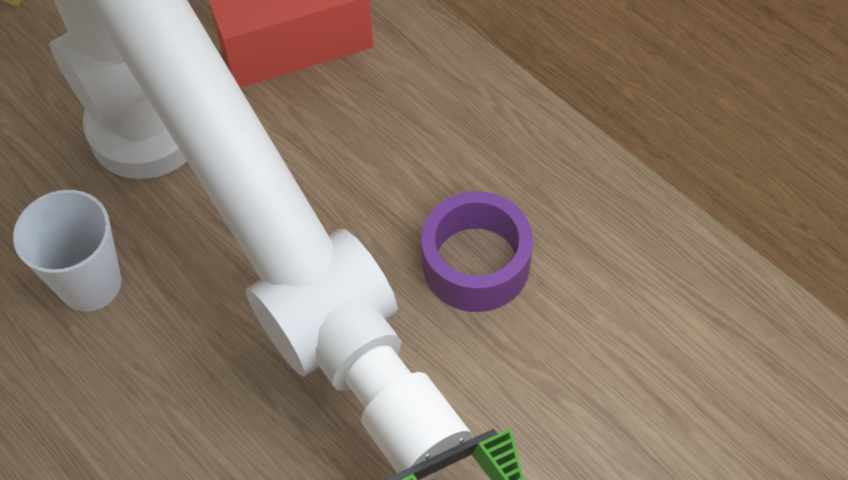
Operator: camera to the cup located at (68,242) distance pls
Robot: approx. 1.148 m
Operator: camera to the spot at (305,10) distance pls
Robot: approx. 1.218 m
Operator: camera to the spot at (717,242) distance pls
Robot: approx. 1.173 m
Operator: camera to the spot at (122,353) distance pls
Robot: approx. 1.128 m
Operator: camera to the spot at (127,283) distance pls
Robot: approx. 1.163 m
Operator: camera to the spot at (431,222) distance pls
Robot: approx. 1.134 m
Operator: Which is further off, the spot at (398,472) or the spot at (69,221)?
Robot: the spot at (69,221)
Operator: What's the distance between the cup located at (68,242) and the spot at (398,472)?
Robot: approx. 0.401 m
